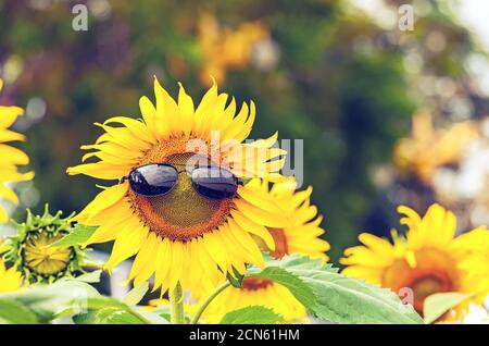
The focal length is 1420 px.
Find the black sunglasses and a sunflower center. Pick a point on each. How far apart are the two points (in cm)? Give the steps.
Black sunglasses: at (170, 177), depth ≈ 160.3 cm
Sunflower center: at (180, 207), depth ≈ 165.9 cm
Offset across the image ≈ 3.6 cm
Depth offset = 165.9 − 160.3 = 5.6 cm
Distance = √(offset across the image² + depth offset²) = √(3.6² + 5.6²) = 6.7 cm
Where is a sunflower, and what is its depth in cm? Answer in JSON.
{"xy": [183, 212], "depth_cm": 166.2}
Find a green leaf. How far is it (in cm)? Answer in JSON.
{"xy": [336, 294], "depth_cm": 159.5}
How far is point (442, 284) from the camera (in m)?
2.015
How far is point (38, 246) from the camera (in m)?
1.753
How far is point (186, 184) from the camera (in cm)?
165.0
